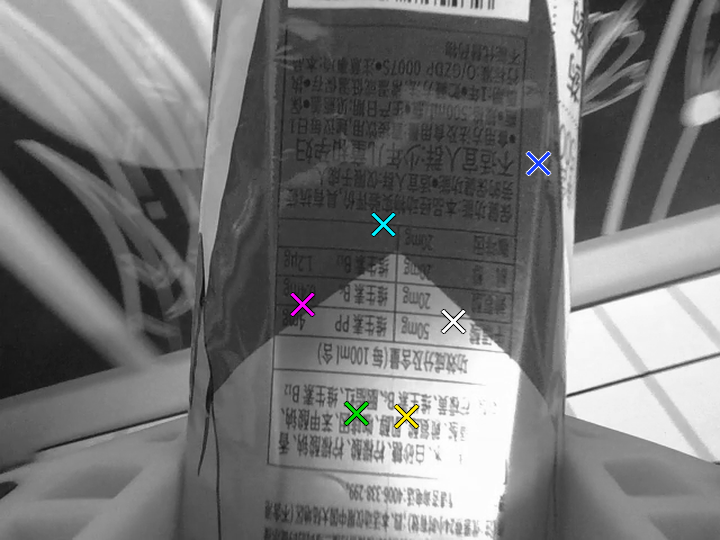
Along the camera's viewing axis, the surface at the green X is 6.9 centimetres out.
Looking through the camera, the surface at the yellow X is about 6.9 centimetres away.
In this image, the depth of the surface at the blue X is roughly 7.1 centimetres.
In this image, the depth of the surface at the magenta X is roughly 7.0 centimetres.
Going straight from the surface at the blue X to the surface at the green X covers 4.9 centimetres.
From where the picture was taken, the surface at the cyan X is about 7.1 centimetres away.
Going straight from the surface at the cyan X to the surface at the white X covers 1.9 centimetres.
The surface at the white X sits 7.0 centimetres from the camera.
